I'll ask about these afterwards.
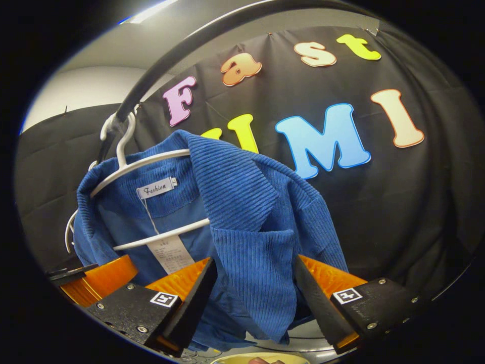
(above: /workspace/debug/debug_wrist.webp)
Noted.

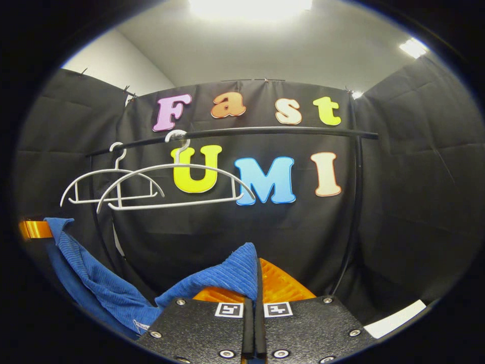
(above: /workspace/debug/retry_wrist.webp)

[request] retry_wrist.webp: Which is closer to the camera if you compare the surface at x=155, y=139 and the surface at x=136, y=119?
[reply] The surface at x=155, y=139 is the nearer one.
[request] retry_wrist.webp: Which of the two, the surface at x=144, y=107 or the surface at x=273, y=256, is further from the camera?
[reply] I think the surface at x=144, y=107.
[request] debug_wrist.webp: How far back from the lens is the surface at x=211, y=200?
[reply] The depth is 12.7 centimetres.
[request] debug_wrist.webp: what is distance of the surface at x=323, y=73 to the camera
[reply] Roughly 48.8 centimetres.
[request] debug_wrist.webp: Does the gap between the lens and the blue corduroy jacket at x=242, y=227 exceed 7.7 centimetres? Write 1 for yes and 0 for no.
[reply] 1
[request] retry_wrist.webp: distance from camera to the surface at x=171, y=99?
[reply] It's roughly 97.4 centimetres from the lens.
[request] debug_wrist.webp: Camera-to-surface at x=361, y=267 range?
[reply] Roughly 49.5 centimetres from the viewpoint.
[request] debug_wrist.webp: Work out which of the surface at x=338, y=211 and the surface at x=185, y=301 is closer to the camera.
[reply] The surface at x=185, y=301 is closer to the camera.
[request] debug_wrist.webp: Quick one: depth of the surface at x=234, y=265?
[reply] Roughly 11.9 centimetres from the viewpoint.
